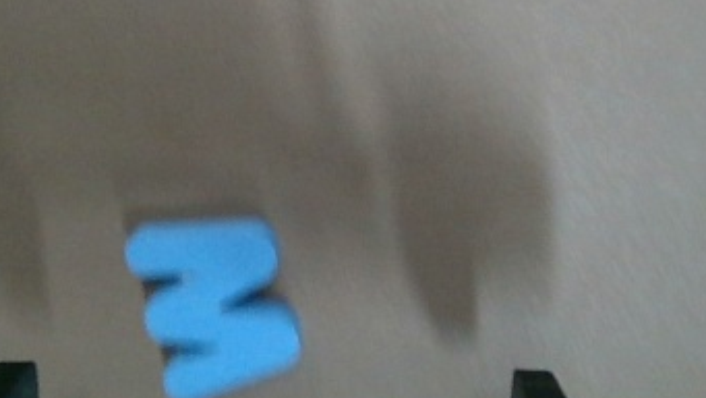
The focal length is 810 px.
How much distance separates the camera from the blue zigzag letter?
1: 6.7 inches
2: 13.9 inches
1
Looking at the blue zigzag letter, how wide is it?
1: 1.1 inches
2: 1.7 inches
1
